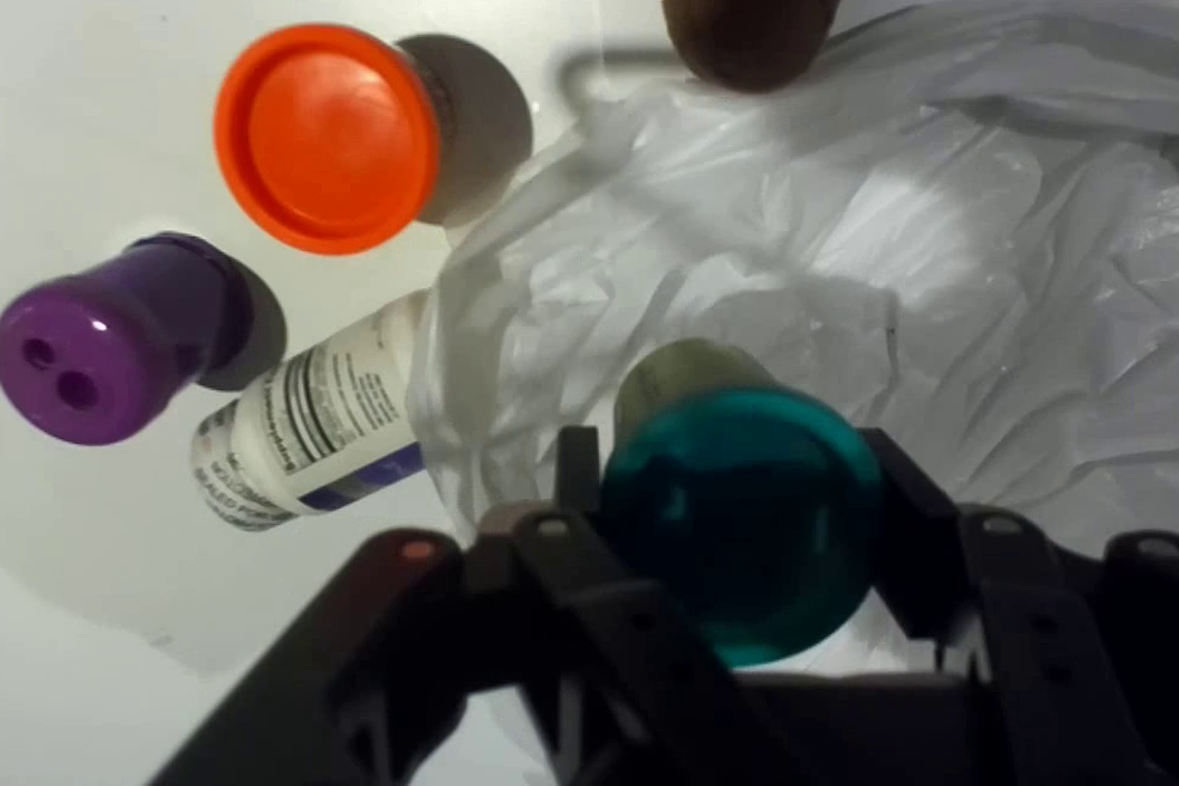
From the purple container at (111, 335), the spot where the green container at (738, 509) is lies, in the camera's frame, 0.142 m right, 0.031 m down and 0.073 m back.
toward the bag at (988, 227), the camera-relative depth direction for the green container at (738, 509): farther
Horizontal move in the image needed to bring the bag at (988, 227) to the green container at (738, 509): left.
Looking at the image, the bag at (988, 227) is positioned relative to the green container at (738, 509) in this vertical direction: up.
